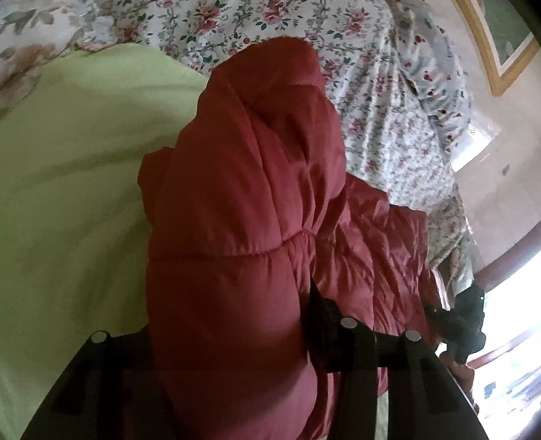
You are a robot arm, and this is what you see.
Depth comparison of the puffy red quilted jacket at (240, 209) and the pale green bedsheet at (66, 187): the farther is the pale green bedsheet.
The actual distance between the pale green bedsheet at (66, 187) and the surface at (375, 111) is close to 52 centimetres.
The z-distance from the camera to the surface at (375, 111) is 40 centimetres.
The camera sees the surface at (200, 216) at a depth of 8 centimetres.
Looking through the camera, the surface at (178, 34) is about 24 centimetres away.
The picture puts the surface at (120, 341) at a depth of 7 centimetres.
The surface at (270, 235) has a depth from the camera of 9 centimetres.
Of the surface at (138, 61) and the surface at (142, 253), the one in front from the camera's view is the surface at (142, 253).
